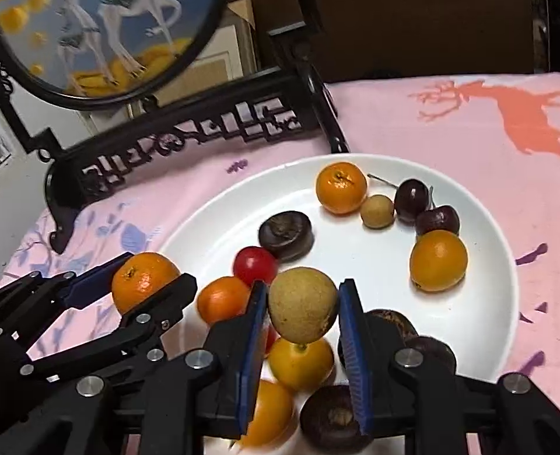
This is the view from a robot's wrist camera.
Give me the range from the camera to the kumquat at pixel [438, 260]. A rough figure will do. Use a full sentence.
The kumquat at pixel [438, 260] has a depth from the camera of 193 mm.

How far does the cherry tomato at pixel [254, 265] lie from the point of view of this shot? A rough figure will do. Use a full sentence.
The cherry tomato at pixel [254, 265] appears at a camera distance of 242 mm.

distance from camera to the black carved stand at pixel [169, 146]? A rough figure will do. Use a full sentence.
The distance between the camera and the black carved stand at pixel [169, 146] comes out to 401 mm.

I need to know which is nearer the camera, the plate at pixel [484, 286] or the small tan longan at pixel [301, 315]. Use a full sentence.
Of the plate at pixel [484, 286] and the small tan longan at pixel [301, 315], the shallower in depth is the small tan longan.

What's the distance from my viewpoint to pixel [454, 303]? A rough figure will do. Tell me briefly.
Pixel [454, 303] sits 199 mm from the camera.

